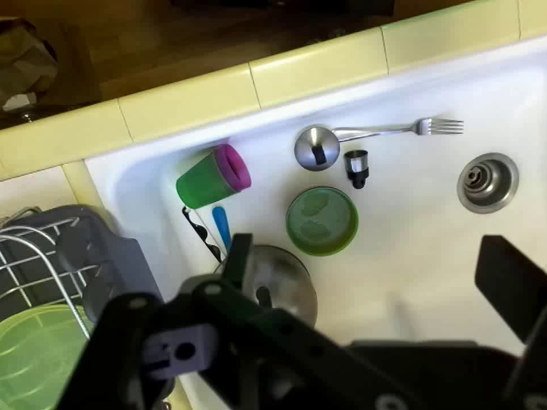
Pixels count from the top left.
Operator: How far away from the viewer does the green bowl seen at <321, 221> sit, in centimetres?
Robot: 69cm, roughly.
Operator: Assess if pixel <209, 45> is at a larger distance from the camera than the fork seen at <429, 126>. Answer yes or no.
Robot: Yes.
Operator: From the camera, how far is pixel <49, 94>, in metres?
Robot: I'd estimate 1.02m.
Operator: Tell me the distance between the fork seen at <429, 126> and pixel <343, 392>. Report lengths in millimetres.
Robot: 654mm
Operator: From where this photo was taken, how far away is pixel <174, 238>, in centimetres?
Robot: Roughly 68cm.
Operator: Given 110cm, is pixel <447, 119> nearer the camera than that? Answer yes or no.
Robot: Yes.
